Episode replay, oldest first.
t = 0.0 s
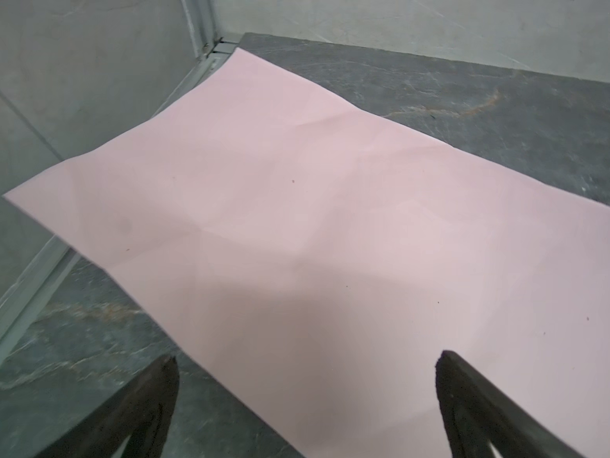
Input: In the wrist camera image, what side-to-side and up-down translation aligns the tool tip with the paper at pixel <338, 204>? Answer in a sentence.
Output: Go 2.9 cm to the right and 0.1 cm up.
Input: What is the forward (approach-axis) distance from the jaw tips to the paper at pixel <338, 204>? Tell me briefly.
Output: The paper at pixel <338, 204>: 14.3 cm.
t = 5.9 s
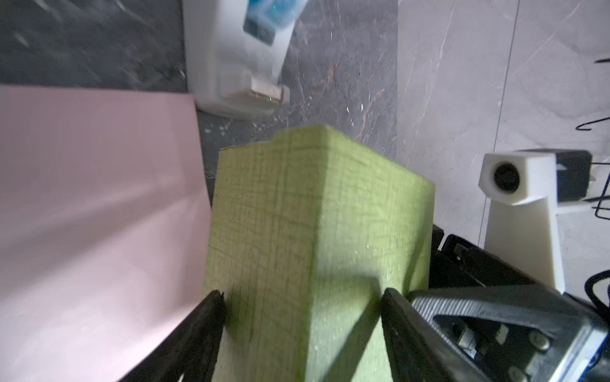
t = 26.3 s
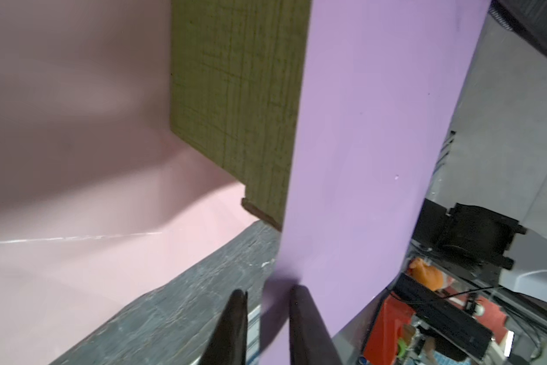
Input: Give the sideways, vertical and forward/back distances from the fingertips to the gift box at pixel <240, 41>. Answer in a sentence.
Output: I'd say 0.6 cm to the left, 7.5 cm up and 1.8 cm forward.
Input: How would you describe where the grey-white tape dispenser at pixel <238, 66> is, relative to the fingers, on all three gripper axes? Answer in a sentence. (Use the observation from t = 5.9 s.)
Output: The fingertips need to go 3.6 cm to the left, 8.8 cm up and 7.5 cm forward.
